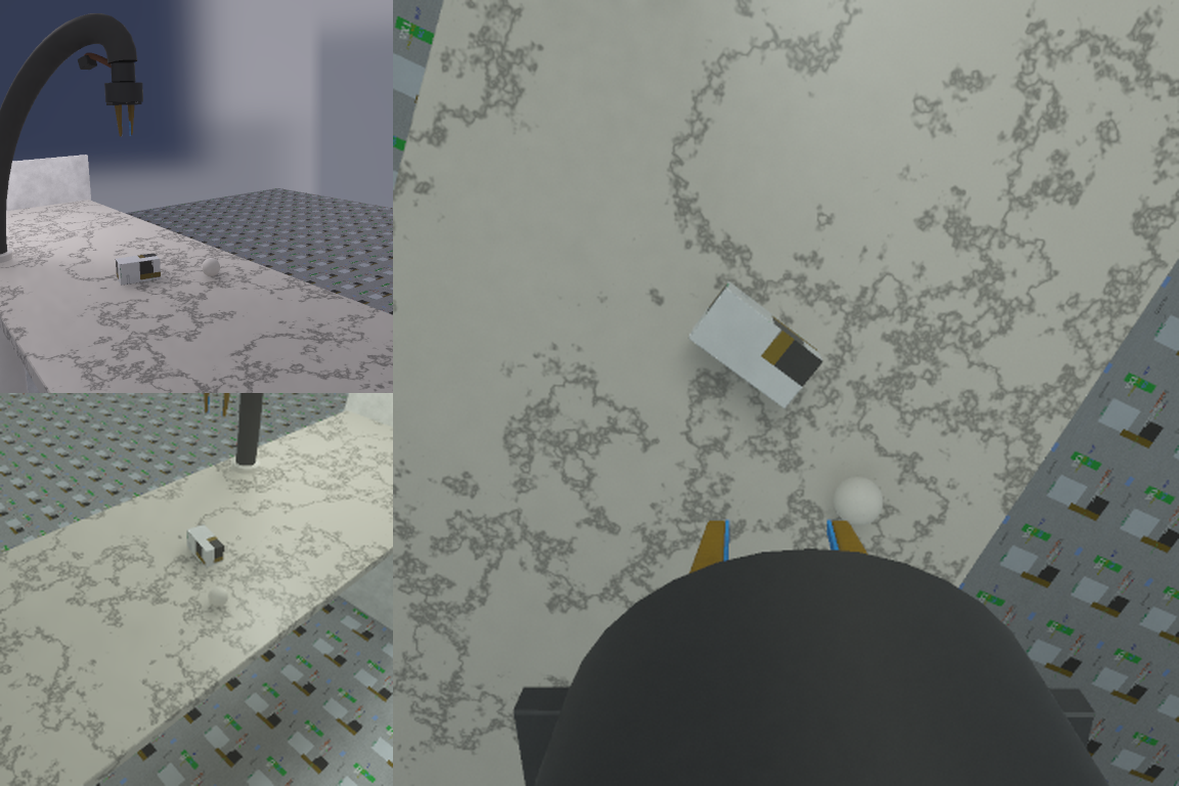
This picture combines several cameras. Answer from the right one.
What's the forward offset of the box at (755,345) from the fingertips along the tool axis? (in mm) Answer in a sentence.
Projected onto the approach axis, the distance from the fingertips to the box at (755,345) comes to 283 mm.

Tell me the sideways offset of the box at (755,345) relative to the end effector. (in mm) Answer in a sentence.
The side-to-side move that centers the gripper on the box at (755,345) is 1 mm to the left.

